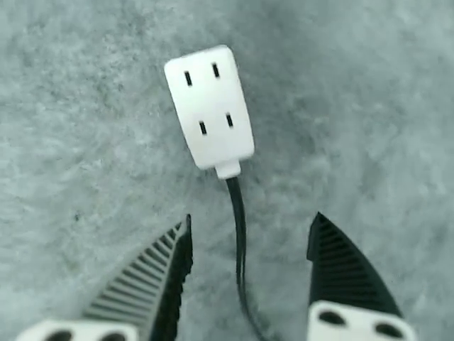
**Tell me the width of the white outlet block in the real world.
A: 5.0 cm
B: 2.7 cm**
B: 2.7 cm

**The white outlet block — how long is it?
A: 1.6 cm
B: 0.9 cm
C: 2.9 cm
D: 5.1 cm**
D: 5.1 cm

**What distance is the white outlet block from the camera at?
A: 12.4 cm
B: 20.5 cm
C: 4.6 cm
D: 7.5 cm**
A: 12.4 cm

